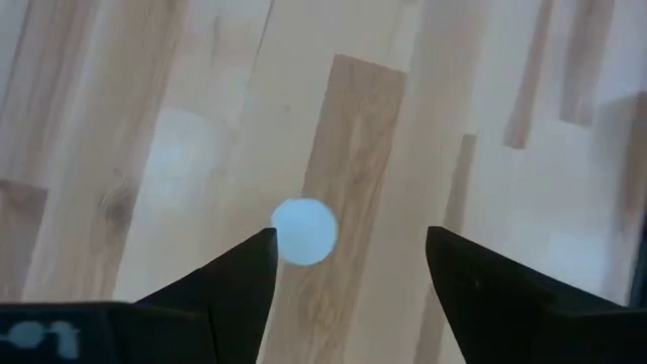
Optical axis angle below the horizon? Approximately 82°
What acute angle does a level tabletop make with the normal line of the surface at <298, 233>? Approximately 88°
